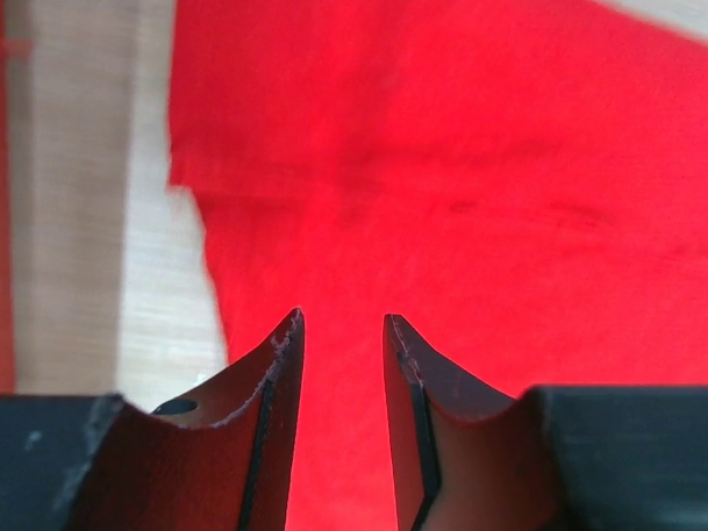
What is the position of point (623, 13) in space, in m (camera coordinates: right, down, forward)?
(0.110, -0.103, 0.183)

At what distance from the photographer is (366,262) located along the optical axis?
20.8 centimetres

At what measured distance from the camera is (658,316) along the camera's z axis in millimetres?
245

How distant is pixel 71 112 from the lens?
16.8 cm

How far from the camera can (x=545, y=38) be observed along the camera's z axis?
0.599ft

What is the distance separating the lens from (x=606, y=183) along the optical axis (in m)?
0.210

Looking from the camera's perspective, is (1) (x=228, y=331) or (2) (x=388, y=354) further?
(1) (x=228, y=331)

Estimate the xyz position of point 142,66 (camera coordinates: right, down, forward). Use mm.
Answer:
(-77, -73, 166)

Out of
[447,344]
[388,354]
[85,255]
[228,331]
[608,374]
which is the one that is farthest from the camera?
[608,374]

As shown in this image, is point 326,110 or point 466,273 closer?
point 326,110

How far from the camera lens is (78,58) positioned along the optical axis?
6.37 inches

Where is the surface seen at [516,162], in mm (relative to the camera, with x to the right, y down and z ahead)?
(72, -46, 200)

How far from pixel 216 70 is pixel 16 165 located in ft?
0.276

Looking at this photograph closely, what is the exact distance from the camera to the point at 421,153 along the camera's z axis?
0.632 ft

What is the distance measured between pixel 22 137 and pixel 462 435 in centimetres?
19.1

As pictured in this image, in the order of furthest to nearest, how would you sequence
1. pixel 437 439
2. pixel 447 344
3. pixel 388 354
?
pixel 447 344 > pixel 388 354 > pixel 437 439

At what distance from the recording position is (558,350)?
0.243 m

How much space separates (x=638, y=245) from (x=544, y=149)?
76mm

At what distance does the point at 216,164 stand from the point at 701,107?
0.216 m

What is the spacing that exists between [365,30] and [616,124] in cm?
11.9

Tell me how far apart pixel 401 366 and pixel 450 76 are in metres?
0.132

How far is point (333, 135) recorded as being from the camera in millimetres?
185

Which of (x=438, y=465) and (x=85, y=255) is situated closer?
(x=438, y=465)
